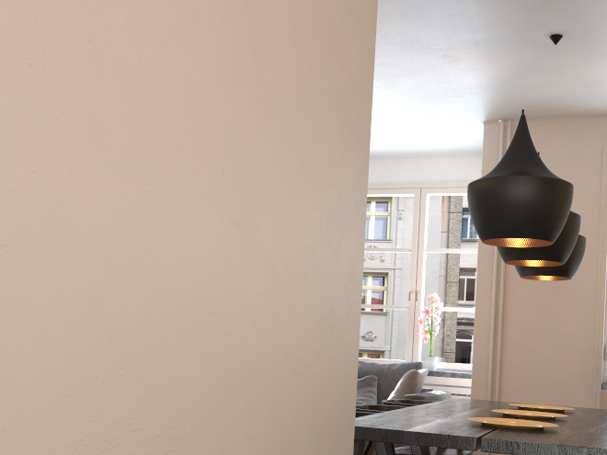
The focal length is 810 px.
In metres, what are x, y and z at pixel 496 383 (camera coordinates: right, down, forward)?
(1.46, 1.18, 6.08)

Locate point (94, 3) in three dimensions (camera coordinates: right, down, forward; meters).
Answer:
(-0.16, -0.17, 0.65)

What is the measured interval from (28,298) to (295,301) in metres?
0.51

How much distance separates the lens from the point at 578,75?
535cm

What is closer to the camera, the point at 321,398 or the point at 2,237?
the point at 2,237

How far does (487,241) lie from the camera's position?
11.1ft

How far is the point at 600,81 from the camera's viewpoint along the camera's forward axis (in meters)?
5.42

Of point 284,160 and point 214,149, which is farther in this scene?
point 284,160

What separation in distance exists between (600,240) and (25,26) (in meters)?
5.93

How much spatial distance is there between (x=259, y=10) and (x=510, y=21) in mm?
3929

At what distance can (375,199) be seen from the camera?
65.0 metres

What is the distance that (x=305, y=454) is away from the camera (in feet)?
3.52

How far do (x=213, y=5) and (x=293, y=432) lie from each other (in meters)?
0.53

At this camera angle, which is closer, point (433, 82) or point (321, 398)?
point (321, 398)

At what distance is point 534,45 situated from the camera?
4895 millimetres

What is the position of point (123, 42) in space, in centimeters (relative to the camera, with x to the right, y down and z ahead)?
(-15, -15, 69)

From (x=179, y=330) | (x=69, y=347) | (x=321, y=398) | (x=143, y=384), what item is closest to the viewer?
(x=69, y=347)

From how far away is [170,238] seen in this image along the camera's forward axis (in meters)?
0.75

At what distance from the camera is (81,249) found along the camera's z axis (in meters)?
0.63

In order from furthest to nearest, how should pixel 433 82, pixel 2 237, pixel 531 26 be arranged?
pixel 433 82 → pixel 531 26 → pixel 2 237

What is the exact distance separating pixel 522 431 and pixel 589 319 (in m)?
3.24

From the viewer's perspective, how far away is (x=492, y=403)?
15.8ft

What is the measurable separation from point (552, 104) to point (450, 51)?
128cm
